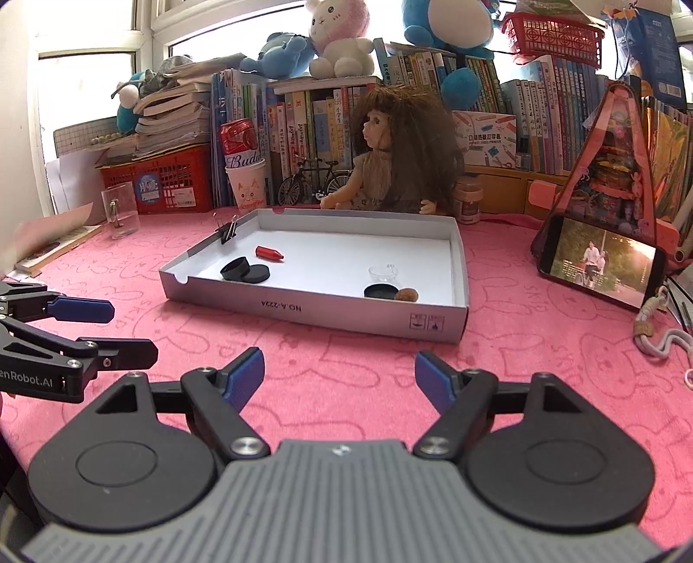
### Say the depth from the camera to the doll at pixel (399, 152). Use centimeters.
43.5 centimeters.

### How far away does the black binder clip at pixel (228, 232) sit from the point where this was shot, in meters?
0.418 meters.

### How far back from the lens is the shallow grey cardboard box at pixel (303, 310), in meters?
0.269 meters.

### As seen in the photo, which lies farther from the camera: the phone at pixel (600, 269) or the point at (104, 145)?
The point at (104, 145).

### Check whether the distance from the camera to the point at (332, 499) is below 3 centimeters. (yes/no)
No.

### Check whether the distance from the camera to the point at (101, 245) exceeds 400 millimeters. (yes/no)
Yes.

